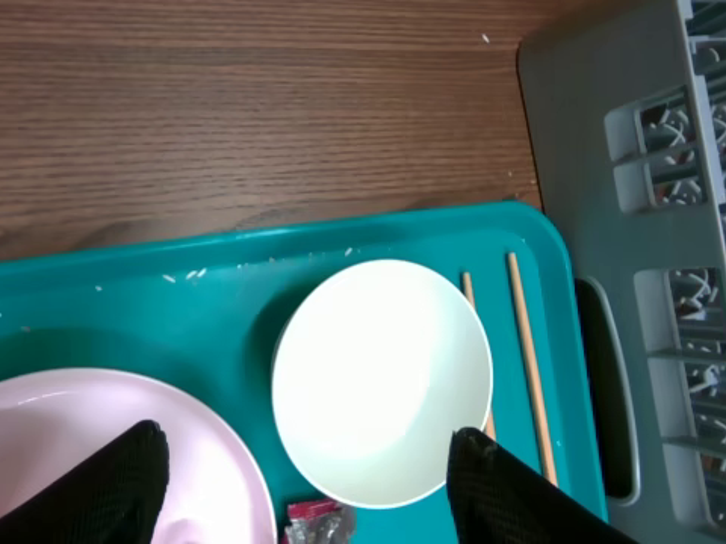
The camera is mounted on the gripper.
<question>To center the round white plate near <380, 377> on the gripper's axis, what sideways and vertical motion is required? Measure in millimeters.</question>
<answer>Go 41mm right and 105mm down.</answer>
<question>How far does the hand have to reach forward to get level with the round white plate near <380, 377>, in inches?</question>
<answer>6.2in from the fingertips.</answer>
